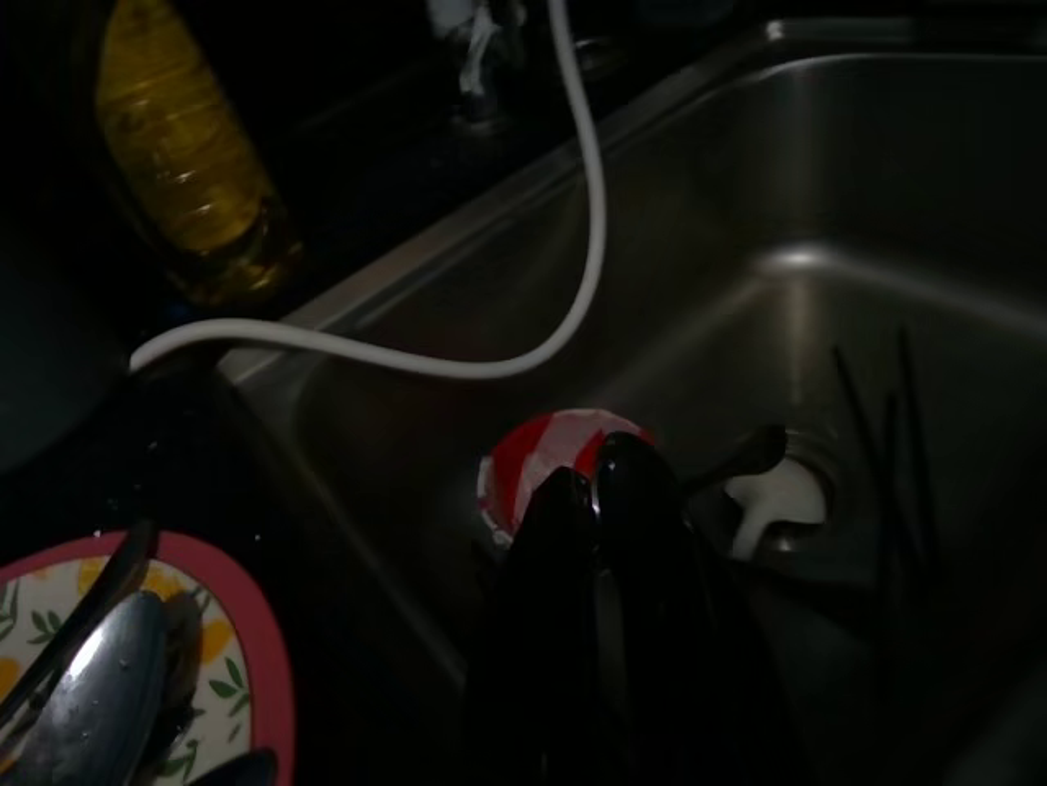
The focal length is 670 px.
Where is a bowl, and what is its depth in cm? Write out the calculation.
Pixel: (532, 467)
Opposite edges: (479, 508), (613, 414)
Apparent size = sqrt((613 - 479)^2 + (508 - 414)^2) = 164 px
Real size: about 12.2 cm
Depth = focal length * real size / apparent size = 670 * 12.2 / 164 = 49.8 cm
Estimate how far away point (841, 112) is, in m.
0.52
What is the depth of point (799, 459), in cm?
51.1
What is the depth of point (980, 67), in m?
0.45
